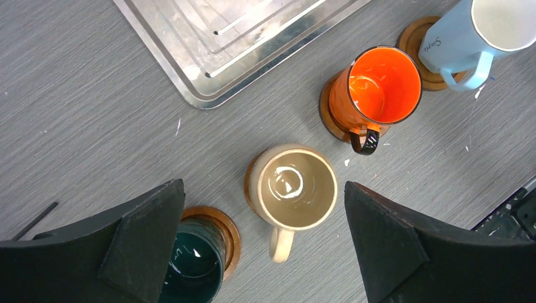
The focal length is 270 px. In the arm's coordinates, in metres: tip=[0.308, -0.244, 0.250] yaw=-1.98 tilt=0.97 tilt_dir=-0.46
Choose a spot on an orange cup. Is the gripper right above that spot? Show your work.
Orange cup: at (377, 89)
Going straight down, the gripper lands at: (255, 183)
Offset right in the image ~ 0.173 m
Offset up in the image ~ 0.129 m
Image right, in the arm's axes = (cos(yaw), sin(yaw)) = (cos(-1.98), sin(-1.98)) = (-0.398, -0.917)
Image up, in the arm's axes = (-sin(yaw), cos(yaw)) = (0.917, -0.398)
Move = offset right * image right + offset up * image up = 0.173 * (-0.398, -0.917) + 0.129 * (0.917, -0.398) = (0.049, -0.210) m
Target = tip + move = (0.308, -0.244) + (0.049, -0.210) = (0.357, -0.454) m
Distance to move = sqrt(0.049**2 + (-0.210)**2) = 0.216 m
Lined up (within 0.02 m)? 0.216 >= 0.02, so no
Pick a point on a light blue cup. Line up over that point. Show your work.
Light blue cup: at (485, 29)
Going straight down, the gripper lands at: (255, 183)
Offset right in the image ~ 0.241 m
Offset up in the image ~ 0.161 m
Image right, in the arm's axes = (cos(yaw), sin(yaw)) = (cos(-1.98), sin(-1.98)) = (-0.398, -0.917)
Image up, in the arm's axes = (-sin(yaw), cos(yaw)) = (0.917, -0.398)
Move = offset right * image right + offset up * image up = 0.241 * (-0.398, -0.917) + 0.161 * (0.917, -0.398) = (0.052, -0.285) m
Target = tip + move = (0.308, -0.244) + (0.052, -0.285) = (0.360, -0.529) m
Distance to move = sqrt(0.052**2 + (-0.285)**2) = 0.290 m
Lined up before the move (within 0.02 m)? 0.290 >= 0.02, so no
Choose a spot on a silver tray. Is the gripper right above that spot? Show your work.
Silver tray: at (218, 41)
Going straight down, the gripper lands at: (255, 183)
Offset right in the image ~ -0.050 m
Offset up in the image ~ 0.199 m
Image right, in the arm's axes = (cos(yaw), sin(yaw)) = (cos(-1.98), sin(-1.98)) = (-0.398, -0.917)
Image up, in the arm's axes = (-sin(yaw), cos(yaw)) = (0.917, -0.398)
Move = offset right * image right + offset up * image up = -0.050 * (-0.398, -0.917) + 0.199 * (0.917, -0.398) = (0.202, -0.033) m
Target = tip + move = (0.308, -0.244) + (0.202, -0.033) = (0.510, -0.277) m
Distance to move = sqrt(0.202**2 + (-0.033)**2) = 0.205 m
Lined up (within 0.02 m)? 0.205 >= 0.02, so no
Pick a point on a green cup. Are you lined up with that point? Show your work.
Green cup: at (194, 274)
Going straight down, the gripper lands at: (255, 183)
Offset right in the image ~ -0.077 m
Offset up in the image ~ -0.121 m
Image right, in the arm's axes = (cos(yaw), sin(yaw)) = (cos(-1.98), sin(-1.98)) = (-0.398, -0.917)
Image up, in the arm's axes = (-sin(yaw), cos(yaw)) = (0.917, -0.398)
Move = offset right * image right + offset up * image up = -0.077 * (-0.398, -0.917) + (-0.121) * (0.917, -0.398) = (-0.080, 0.119) m
Target = tip + move = (0.308, -0.244) + (-0.080, 0.119) = (0.228, -0.125) m
Distance to move = sqrt((-0.080)**2 + 0.119**2) = 0.143 m
Lined up (within 0.02 m)? 0.143 >= 0.02, so no
